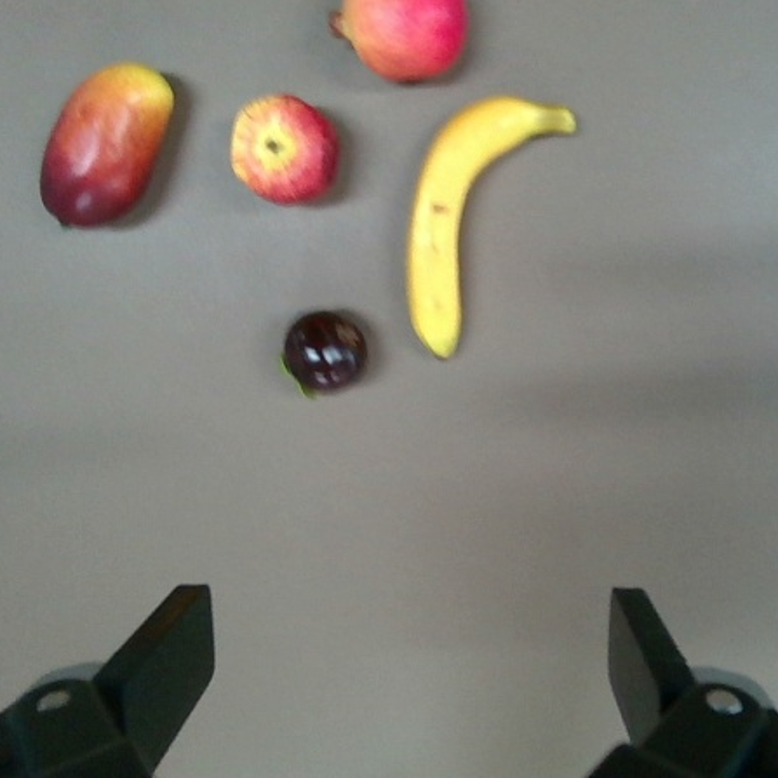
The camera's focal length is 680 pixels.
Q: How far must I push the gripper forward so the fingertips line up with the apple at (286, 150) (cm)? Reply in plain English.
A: Along the gripper's pointing direction, the apple at (286, 150) lies ahead of the fingertips by 28.0 centimetres.
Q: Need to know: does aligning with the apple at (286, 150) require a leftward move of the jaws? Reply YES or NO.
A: YES
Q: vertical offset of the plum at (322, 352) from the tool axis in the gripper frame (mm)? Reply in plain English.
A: The TCP, moving up or down in the tool frame to center on the plum at (322, 352), needs to go 46 millimetres up.
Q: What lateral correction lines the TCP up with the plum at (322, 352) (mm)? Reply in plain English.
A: Laterally, the plum at (322, 352) lies away from the gripper tips by 80 millimetres left.
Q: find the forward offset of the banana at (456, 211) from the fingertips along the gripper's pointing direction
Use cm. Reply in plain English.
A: Along the tool axis, the banana at (456, 211) sits beyond the tool tip by 30.9 centimetres.
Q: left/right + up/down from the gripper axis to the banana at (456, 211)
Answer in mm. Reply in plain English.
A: The alignment correction needed for the banana at (456, 211) in the gripper's own frame is 12 millimetres right and 142 millimetres up.
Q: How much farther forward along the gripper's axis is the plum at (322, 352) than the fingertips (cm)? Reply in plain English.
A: In the gripper's forward direction, the gap from the tips to the plum at (322, 352) measures 30.7 centimetres.
